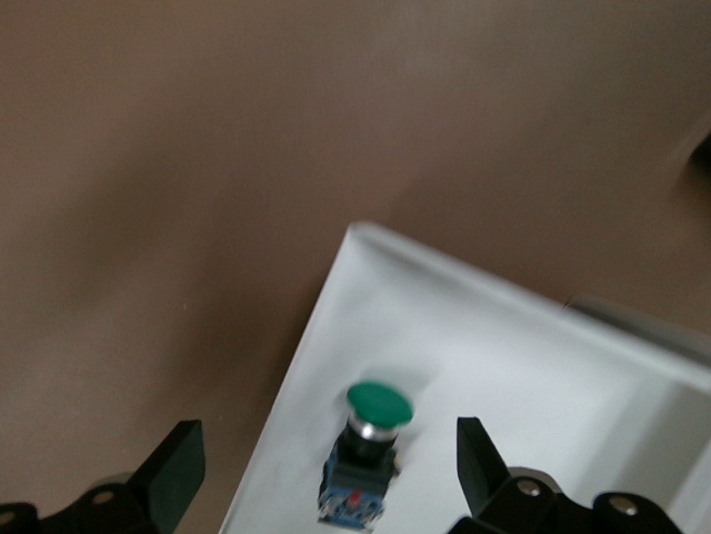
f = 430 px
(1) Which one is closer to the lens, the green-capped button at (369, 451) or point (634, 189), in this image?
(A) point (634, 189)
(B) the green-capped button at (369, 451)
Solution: (B)
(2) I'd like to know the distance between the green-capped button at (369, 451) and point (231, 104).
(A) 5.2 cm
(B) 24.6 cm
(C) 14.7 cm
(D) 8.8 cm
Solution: (B)
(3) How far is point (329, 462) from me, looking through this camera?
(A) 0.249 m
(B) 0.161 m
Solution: (A)
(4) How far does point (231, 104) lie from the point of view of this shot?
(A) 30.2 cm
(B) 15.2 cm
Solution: (A)
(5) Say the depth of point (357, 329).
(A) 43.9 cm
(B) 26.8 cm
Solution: (B)
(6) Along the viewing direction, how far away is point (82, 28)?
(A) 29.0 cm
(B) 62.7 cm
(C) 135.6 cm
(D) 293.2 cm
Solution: (A)
